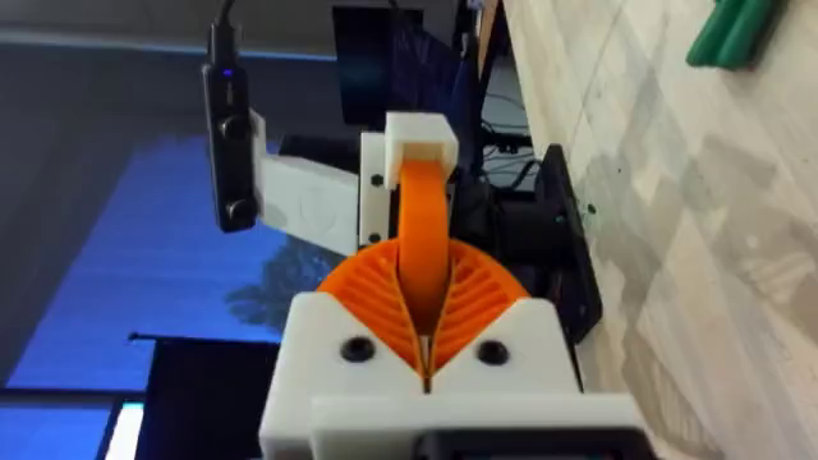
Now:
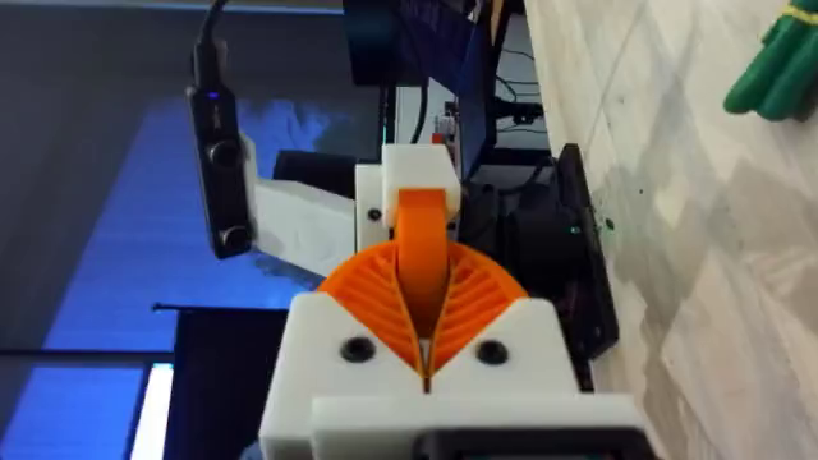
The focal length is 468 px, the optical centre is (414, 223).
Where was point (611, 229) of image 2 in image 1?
[593, 213]
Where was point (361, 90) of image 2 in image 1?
[350, 129]
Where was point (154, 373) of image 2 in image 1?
[122, 413]
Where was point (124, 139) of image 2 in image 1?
[112, 173]
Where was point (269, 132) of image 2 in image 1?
hidden
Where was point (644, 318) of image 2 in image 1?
[623, 293]
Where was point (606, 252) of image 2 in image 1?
[588, 235]
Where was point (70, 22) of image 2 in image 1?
[68, 59]
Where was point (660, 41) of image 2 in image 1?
[632, 36]
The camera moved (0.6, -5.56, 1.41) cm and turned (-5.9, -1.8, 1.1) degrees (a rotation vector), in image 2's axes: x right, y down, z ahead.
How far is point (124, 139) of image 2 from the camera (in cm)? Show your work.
Same point in image 1: (112, 173)
Lens distortion: small
Corrected for the turn = (112, 173) rotated by (5.9, 1.8, -1.1) degrees = (127, 131)
Disparity in y = 131 − 139 = -8 px, too small to triangulate
Depth by eye ≈ 266.9 cm
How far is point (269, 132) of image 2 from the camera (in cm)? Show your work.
Same point in image 1: hidden, so can't triangulate
Depth by eye ≈ 261.9 cm
